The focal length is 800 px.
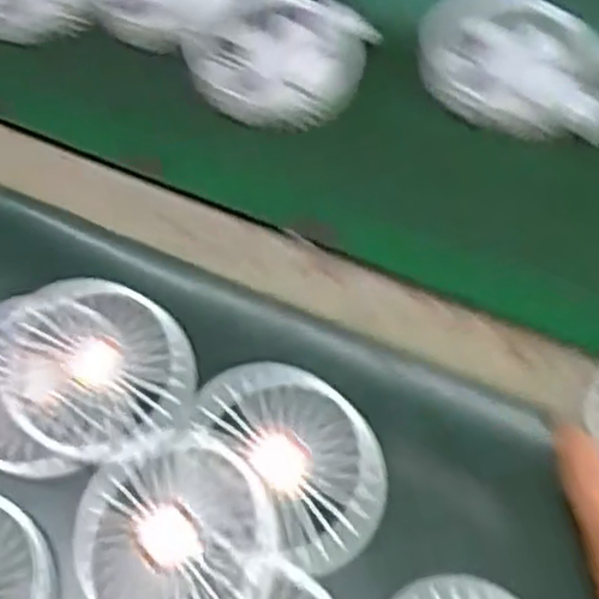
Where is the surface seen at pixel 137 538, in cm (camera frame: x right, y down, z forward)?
(-7.3, 10.4, 36.0)

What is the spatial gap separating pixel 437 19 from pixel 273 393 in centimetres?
25.5

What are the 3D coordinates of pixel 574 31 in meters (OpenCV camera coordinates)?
(0.161, -0.161, 0.490)

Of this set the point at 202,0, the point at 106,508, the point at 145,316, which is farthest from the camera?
the point at 202,0

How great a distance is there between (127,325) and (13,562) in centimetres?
12.2

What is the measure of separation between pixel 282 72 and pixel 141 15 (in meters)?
0.10

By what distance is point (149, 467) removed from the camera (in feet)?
1.24

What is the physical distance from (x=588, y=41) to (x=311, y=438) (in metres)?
0.29

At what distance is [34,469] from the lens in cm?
37.8

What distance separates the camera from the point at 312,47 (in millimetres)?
493

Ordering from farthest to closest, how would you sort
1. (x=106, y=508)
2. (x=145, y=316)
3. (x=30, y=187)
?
(x=30, y=187)
(x=145, y=316)
(x=106, y=508)

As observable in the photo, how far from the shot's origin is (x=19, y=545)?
14.50 inches

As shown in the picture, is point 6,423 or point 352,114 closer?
point 6,423

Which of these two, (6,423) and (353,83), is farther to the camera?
(353,83)

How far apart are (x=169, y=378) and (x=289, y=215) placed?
138 mm

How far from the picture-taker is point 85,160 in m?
0.47

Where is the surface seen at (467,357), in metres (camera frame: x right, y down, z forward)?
(0.080, 0.026, 0.412)

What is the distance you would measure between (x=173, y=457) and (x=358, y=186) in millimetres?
198

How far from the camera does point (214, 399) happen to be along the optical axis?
0.39 m

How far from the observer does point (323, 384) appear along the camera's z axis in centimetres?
40.1

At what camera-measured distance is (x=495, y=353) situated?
41.6cm

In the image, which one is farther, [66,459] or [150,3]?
[150,3]

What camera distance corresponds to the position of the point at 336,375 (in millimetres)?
402
